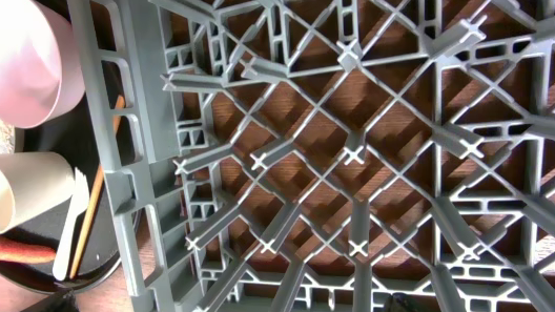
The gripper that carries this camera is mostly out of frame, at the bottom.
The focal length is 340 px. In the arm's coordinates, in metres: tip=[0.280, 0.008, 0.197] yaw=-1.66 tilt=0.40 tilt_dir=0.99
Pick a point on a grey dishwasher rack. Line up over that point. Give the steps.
Grey dishwasher rack: at (140, 206)
Spot straight below the gripper: (316, 177)
Error right in the picture ~ -0.123 m
Error up in the picture ~ -0.022 m
Picture right, in the arm's axes = (cos(yaw), sin(yaw)) = (cos(-1.66), sin(-1.66)) = (-0.089, -0.996)
Picture up, in the arm's axes = (-sin(yaw), cos(yaw)) = (0.996, -0.089)
Move = error right * picture right + error up * picture up = -0.123 * (-0.089, -0.996) + (-0.022) * (0.996, -0.089) = (-0.011, 0.124) m
New position = tip + move = (0.280, 0.008) + (-0.011, 0.124) = (0.269, 0.132) m
Distance to move = sqrt((-0.011)**2 + 0.124**2) = 0.124 m
Lined up before the move (within 0.02 m)? 0.124 >= 0.02, so no
